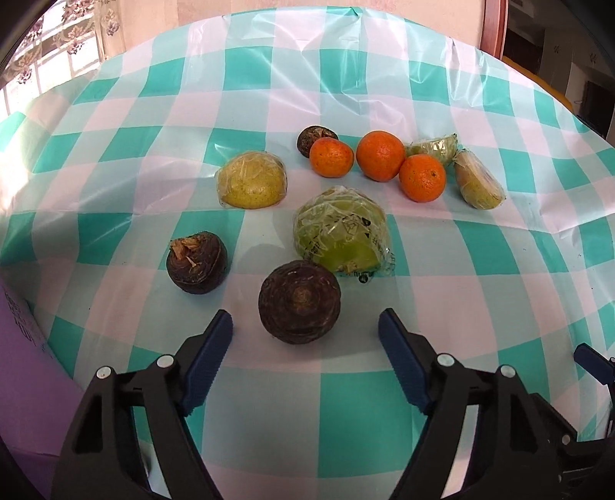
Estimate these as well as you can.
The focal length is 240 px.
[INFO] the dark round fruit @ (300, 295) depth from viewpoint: 4 inches
